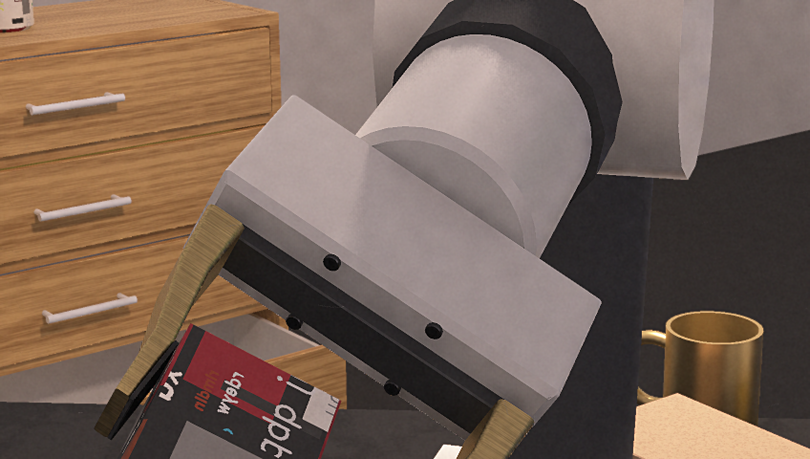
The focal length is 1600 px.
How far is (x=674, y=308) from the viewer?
134.00 inches

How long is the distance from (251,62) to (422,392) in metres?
1.979

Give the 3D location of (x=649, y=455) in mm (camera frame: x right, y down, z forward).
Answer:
(151, 140, 990)

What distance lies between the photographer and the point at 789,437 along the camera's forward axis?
1172 millimetres

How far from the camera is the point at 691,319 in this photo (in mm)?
1174

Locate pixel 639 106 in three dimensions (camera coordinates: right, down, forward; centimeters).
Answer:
(8.1, -4.2, 54.9)

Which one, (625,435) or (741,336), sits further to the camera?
(741,336)

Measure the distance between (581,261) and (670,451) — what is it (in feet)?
0.978

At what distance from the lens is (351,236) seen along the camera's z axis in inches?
17.59

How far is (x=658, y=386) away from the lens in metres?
2.987

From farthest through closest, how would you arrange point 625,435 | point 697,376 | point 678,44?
point 697,376 → point 625,435 → point 678,44

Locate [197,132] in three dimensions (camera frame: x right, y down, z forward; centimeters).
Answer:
(-30.9, -14.4, 237.5)

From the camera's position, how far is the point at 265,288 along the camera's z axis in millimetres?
450

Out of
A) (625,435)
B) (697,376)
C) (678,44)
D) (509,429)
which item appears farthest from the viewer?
(697,376)

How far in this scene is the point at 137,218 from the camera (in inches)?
91.72

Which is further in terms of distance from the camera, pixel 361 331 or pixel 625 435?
pixel 625 435

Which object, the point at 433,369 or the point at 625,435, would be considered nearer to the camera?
the point at 433,369

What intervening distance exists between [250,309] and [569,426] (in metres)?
1.797

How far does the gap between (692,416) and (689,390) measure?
8.4 centimetres

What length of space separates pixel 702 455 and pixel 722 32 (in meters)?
3.778

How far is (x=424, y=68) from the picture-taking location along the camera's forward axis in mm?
514

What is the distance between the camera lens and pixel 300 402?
39.7cm

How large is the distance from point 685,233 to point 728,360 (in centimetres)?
284.9
